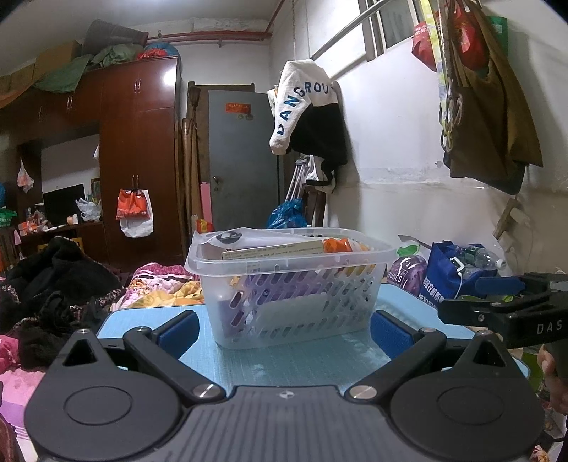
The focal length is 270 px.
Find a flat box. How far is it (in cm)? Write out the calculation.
Pixel: (273, 251)
Edge pixels: (221, 254), (323, 246)
Size in pixels = sqrt((323 - 221)^2 + (254 - 246)^2) = 102 px
Physical size ≈ 12.8 cm
Depth = focal length * physical size / size in pixels = 270 * 12.8 / 102 = 33.9 cm
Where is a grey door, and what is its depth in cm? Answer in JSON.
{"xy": [241, 160], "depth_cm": 260.1}
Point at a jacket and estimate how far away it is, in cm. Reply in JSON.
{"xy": [308, 117], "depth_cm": 130.5}
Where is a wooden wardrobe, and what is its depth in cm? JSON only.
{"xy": [138, 160], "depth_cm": 202.9}
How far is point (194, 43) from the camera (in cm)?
224.1
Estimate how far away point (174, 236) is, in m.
2.30
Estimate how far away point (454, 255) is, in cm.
74.6
